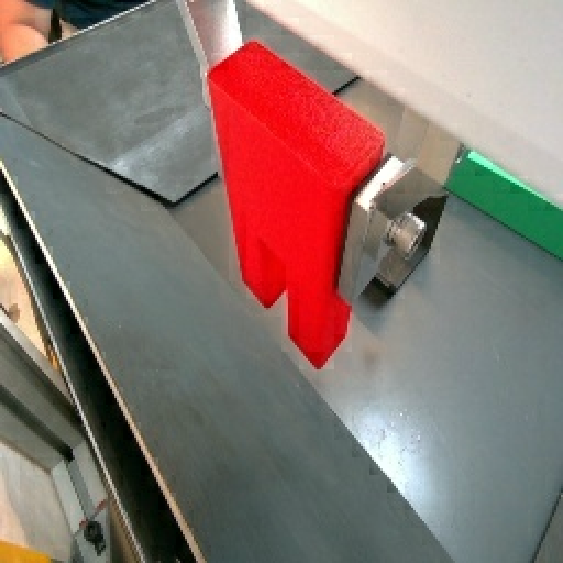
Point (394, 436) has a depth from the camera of 34 cm.
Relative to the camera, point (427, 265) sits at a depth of 44 cm.
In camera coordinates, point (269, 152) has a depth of 12 cm.
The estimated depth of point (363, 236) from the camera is 11 cm.
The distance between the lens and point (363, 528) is 25 cm.
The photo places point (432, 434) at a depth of 34 cm.
